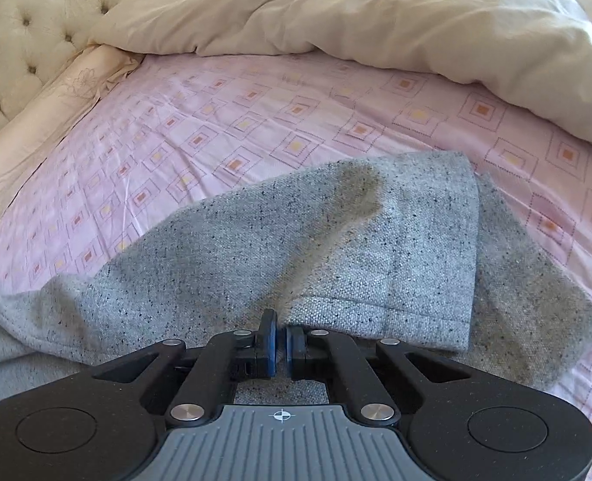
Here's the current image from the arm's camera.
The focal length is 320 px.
sensor-to-surface at (343, 391) distance (cm): 6.7
further back: the pink patterned sheet @ (241, 128) or the surface at (483, 267): pink patterned sheet @ (241, 128)
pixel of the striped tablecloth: not in this picture
range to the surface at (148, 217) (cm): 27.9
